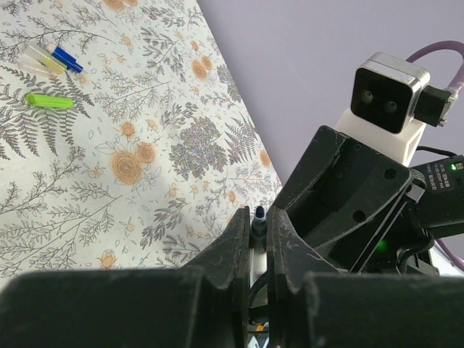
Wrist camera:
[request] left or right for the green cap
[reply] left
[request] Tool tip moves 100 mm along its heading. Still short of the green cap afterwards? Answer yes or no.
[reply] yes
